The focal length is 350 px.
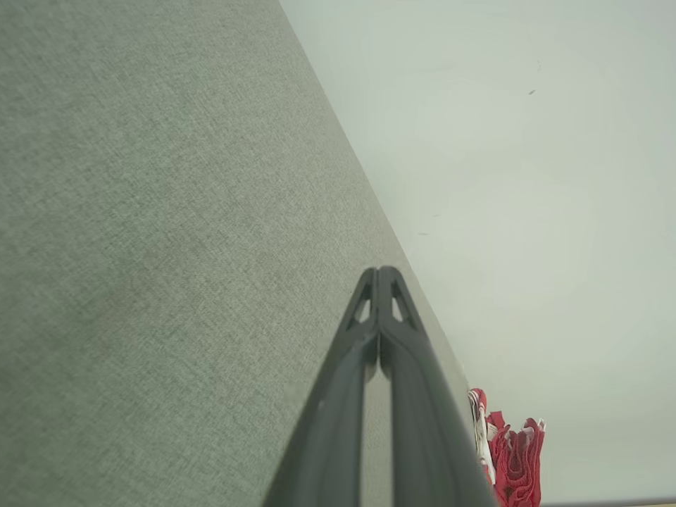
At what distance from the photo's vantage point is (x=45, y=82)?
16.1cm

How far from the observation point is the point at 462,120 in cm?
55.7

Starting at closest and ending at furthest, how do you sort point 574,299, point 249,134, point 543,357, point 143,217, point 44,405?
point 44,405
point 143,217
point 249,134
point 574,299
point 543,357

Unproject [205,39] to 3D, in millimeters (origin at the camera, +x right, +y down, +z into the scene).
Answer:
(-101, -165, 276)

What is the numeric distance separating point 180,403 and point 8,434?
65 millimetres

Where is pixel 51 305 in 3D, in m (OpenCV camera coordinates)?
(-0.111, 0.020, 0.140)

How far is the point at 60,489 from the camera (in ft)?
0.402

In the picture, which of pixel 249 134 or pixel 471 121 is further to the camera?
pixel 471 121

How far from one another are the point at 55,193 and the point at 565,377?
100.8 centimetres

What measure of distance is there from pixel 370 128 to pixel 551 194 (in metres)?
0.349

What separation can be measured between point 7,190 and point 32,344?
5.9cm

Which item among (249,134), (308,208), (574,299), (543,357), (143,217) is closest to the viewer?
(143,217)

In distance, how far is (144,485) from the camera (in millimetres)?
145

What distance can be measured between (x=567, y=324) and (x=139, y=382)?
83.6 cm

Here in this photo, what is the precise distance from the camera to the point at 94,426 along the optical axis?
0.139m

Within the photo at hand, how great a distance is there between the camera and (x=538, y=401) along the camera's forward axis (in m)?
0.854

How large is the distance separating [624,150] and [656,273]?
279 mm

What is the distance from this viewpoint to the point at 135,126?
7.66 inches

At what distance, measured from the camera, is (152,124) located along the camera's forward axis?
20.5 cm

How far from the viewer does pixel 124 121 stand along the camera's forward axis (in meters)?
0.190

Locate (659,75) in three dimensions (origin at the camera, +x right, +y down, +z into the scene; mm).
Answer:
(491, -276, 466)

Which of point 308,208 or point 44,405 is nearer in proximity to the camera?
point 44,405

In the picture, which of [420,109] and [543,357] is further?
[543,357]
